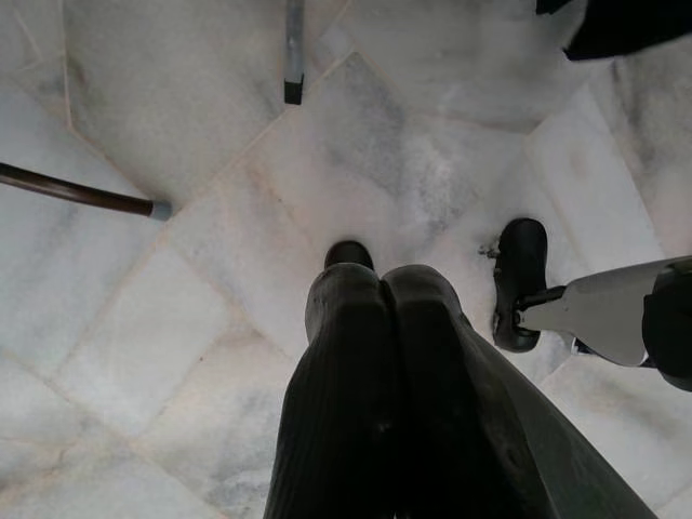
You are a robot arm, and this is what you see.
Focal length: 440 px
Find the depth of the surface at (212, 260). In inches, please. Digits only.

23.6

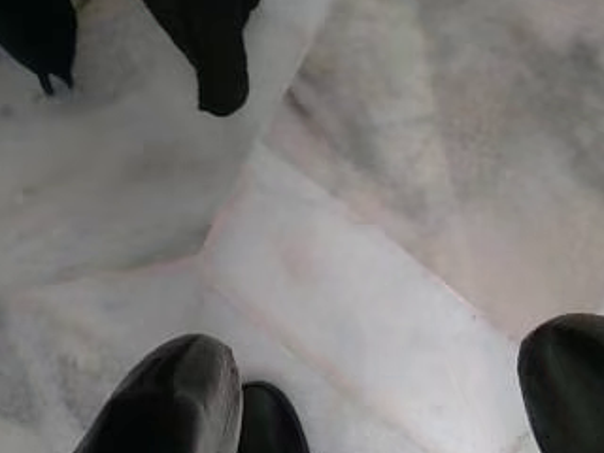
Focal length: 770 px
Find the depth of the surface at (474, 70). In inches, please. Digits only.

25.4

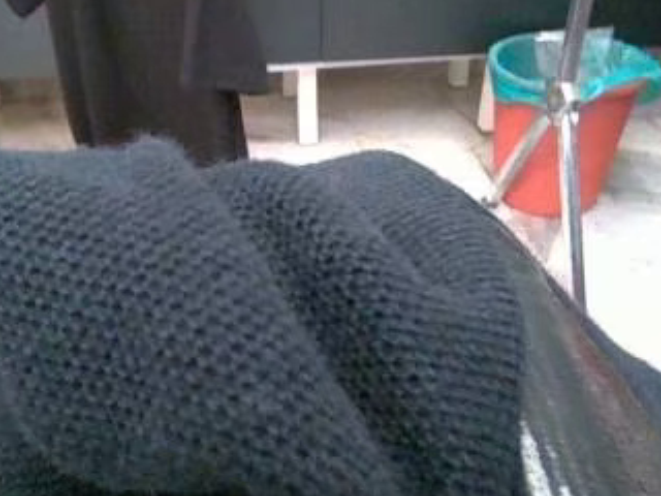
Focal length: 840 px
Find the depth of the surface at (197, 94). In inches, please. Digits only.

38.5

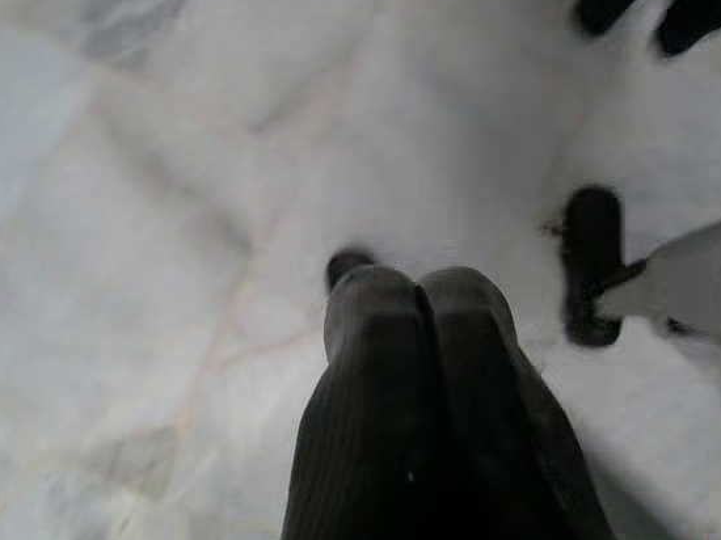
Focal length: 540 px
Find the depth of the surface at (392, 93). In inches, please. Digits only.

23.6

